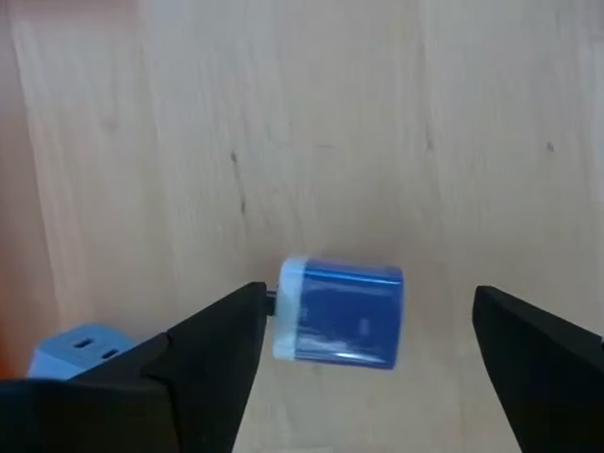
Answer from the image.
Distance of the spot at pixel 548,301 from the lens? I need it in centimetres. 12.7 cm
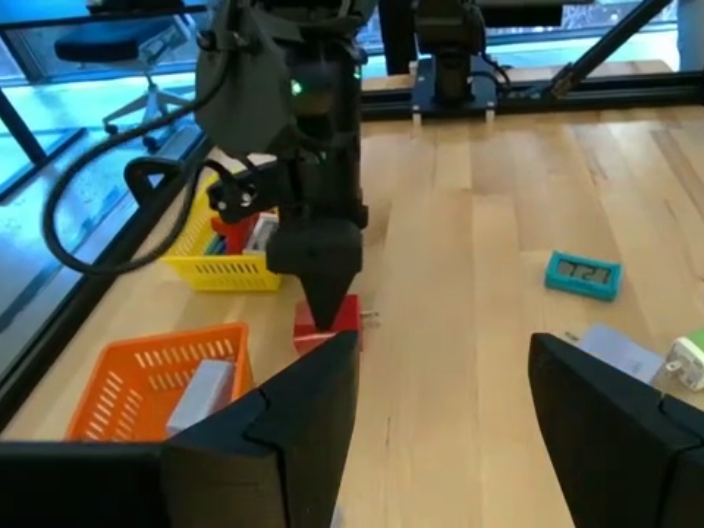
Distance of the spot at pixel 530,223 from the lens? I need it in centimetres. 49.3 cm
